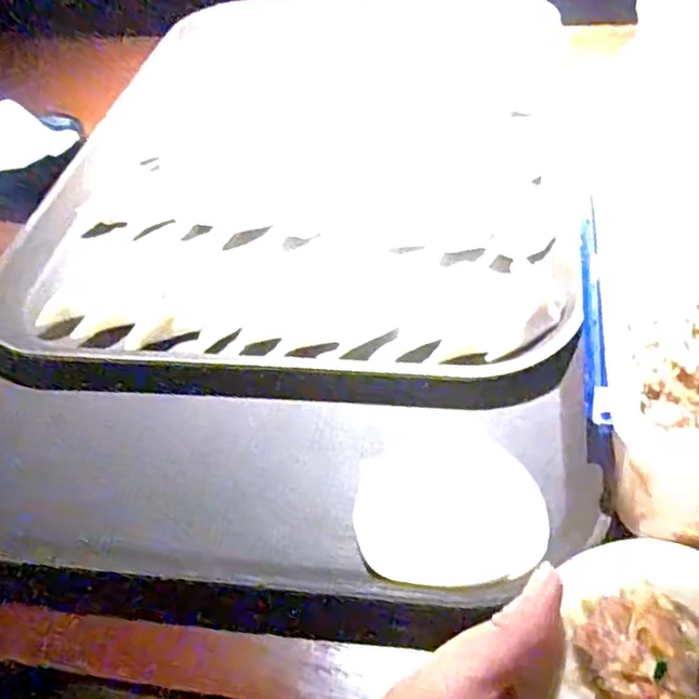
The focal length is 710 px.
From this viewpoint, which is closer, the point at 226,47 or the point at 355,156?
the point at 355,156

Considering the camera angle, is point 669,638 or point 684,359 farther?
point 684,359

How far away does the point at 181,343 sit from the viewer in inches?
16.95

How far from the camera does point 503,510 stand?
13.28 inches

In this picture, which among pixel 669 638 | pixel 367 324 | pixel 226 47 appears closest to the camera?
pixel 669 638

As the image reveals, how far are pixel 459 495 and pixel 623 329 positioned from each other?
0.384 feet

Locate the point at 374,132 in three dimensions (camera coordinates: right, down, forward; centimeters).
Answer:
(2.1, -17.9, 57.9)

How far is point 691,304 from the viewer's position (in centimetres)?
34.1

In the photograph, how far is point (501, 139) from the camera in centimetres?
54.8

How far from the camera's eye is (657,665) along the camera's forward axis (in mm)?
213

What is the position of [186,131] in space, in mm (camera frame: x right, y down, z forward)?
(-134, -180, 586)

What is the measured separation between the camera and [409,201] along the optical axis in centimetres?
50.8

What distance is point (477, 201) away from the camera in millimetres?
498

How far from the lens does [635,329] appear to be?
1.142ft

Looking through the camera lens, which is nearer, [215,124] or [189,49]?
[215,124]

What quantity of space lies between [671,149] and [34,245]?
1.490 ft

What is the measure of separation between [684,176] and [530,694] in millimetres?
364

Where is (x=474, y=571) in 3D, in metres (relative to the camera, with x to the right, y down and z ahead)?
(0.056, 0.100, 0.316)

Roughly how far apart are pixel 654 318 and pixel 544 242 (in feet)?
0.399

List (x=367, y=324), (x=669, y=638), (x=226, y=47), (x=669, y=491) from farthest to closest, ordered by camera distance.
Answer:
(x=226, y=47) → (x=367, y=324) → (x=669, y=491) → (x=669, y=638)

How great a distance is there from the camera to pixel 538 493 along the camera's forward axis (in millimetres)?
341

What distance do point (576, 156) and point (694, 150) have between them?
3.10 inches

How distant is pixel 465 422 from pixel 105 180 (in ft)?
1.119
